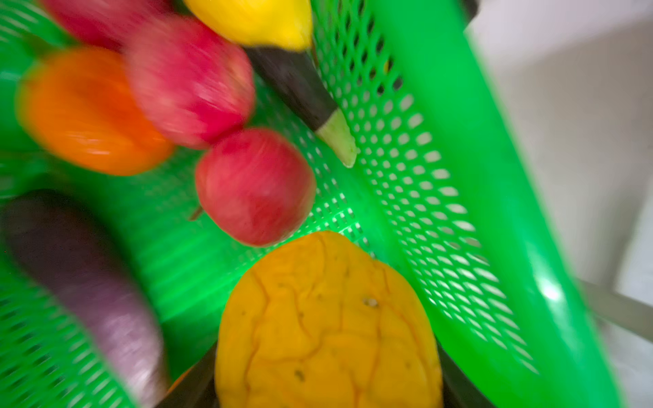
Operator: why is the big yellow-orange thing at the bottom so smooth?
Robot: it's not smooth, it's wrinkled
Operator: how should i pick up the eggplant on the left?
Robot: grip it gently around the middle so the skin doesn't get bruised.
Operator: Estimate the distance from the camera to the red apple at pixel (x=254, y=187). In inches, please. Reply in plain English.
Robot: Along the camera's viewing axis, the red apple at pixel (x=254, y=187) is 4.2 in out.
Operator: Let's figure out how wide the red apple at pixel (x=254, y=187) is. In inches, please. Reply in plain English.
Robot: From the image, the width of the red apple at pixel (x=254, y=187) is estimated at 2.3 in.
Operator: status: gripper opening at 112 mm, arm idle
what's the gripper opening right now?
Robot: 112 mm
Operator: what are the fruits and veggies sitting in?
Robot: a green plastic basket with holes
